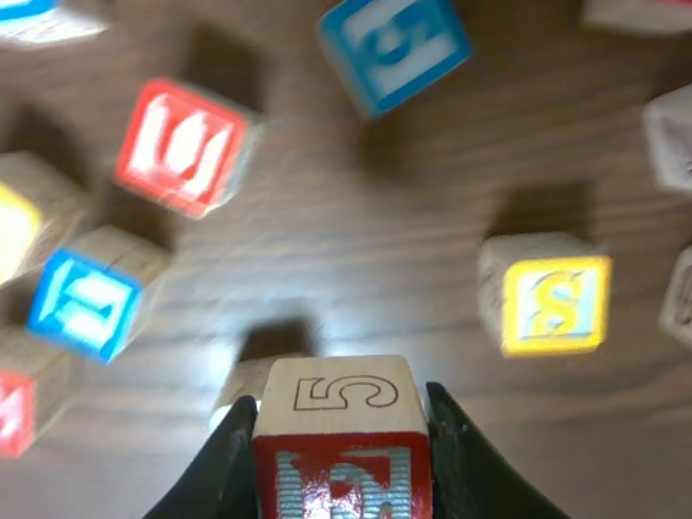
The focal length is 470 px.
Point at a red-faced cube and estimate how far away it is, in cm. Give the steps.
Position in the image: (342, 447)
Endpoints: (254, 437), (427, 437)
Span in pixels = 427 − 254 = 173 px
Actual span ≈ 2.9 cm
Distance = focal length × actual span / span in pixels = 470 × 2.9 / 173 = 7.9 cm
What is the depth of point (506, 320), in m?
0.146
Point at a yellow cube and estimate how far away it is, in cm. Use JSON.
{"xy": [6, 206], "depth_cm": 14.3}
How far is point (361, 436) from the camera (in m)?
0.076
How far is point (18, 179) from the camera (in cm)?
15.0
